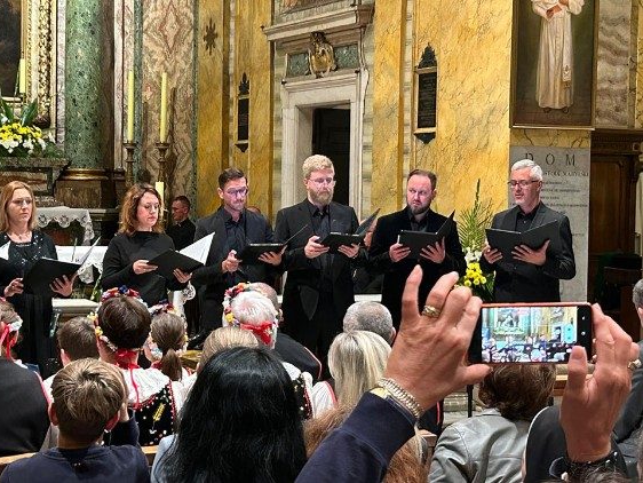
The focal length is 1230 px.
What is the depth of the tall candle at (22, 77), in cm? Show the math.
Edge pixels: (22, 58), (22, 95)
Actual size ≈ 39.6 cm
Size in pixels = 95 − 58 = 37 px
Depth = focal length × actual size / size in pixels = 1230 × 39.6 / 37 = 1316.4 cm
